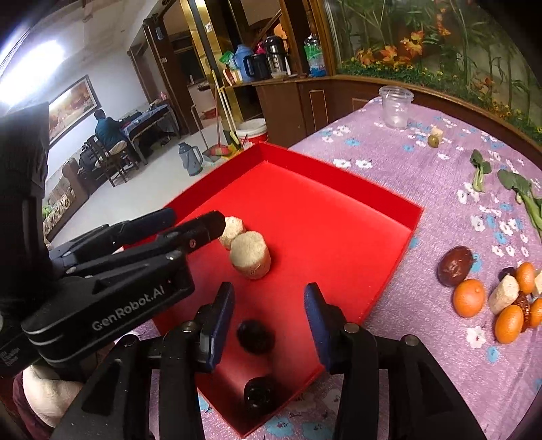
Is the dark round fruit near (256, 337) more than 10 cm from where the picture was taken? (yes/no)
Yes
Need the camera-distance difference: point (225, 146) minus point (310, 169). [centimetres]
184.2 cm
Estimate depth: point (275, 246). [centimetres]
20.3 cm
Check: point (173, 129) nearer than 500 cm to camera? (yes/no)
Yes
